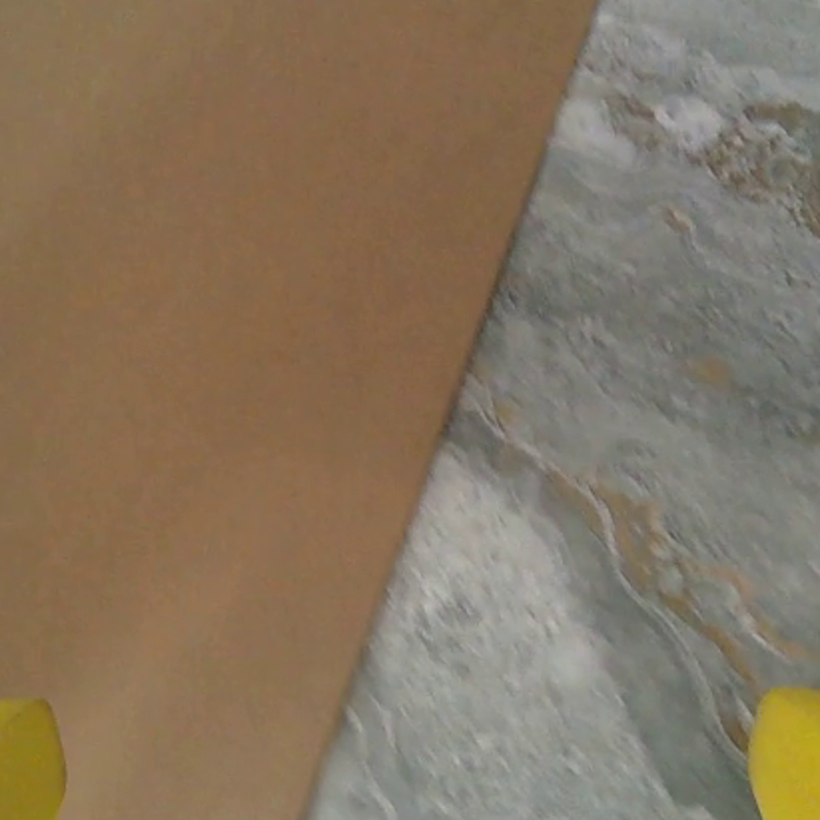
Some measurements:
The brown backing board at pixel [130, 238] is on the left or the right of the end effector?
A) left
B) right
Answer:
A) left
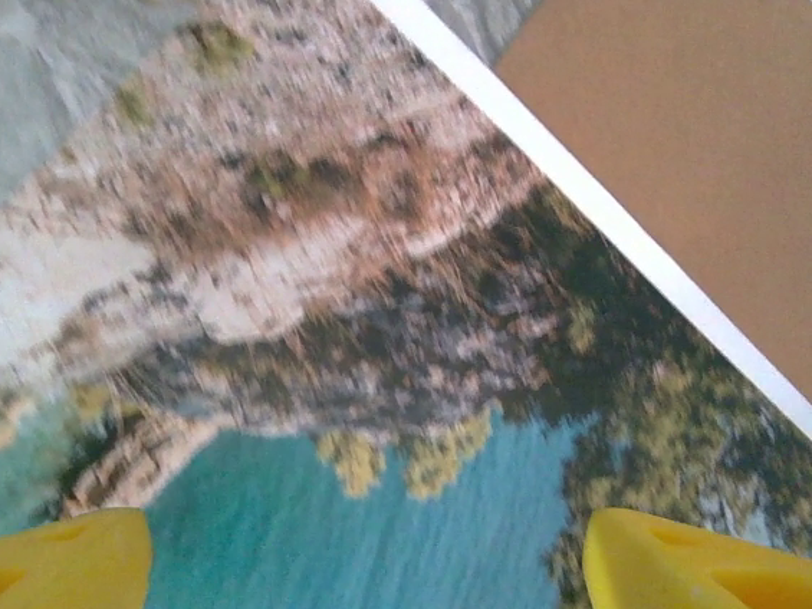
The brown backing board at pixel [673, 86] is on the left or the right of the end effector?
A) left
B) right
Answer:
B) right
